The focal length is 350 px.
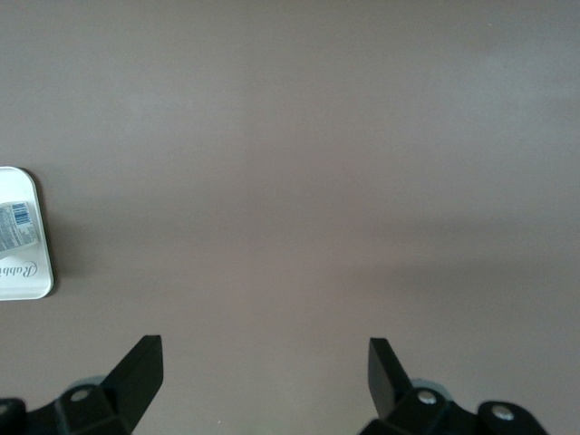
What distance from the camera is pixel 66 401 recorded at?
103 millimetres

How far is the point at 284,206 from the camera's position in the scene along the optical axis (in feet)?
1.814

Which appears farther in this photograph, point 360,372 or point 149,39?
point 360,372

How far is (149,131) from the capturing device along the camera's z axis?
53.5 centimetres

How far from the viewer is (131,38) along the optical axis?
510 mm

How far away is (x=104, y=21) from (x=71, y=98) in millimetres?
124

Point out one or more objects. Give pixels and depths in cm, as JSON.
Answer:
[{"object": "tray", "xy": [23, 283], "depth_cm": 57.6}]

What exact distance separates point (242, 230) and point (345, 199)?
171 millimetres

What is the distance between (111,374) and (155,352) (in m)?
0.026

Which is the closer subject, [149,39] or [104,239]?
[149,39]

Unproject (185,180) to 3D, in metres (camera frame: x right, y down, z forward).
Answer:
(-0.167, -0.060, 0.549)

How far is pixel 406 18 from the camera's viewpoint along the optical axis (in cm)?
49.7

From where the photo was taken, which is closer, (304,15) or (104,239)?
(304,15)

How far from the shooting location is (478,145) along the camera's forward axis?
52.9cm

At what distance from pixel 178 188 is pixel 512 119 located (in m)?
0.520

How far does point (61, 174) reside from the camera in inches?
21.69

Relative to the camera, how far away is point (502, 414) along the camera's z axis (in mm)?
94

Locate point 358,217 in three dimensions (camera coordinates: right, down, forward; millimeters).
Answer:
(104, -3, 554)
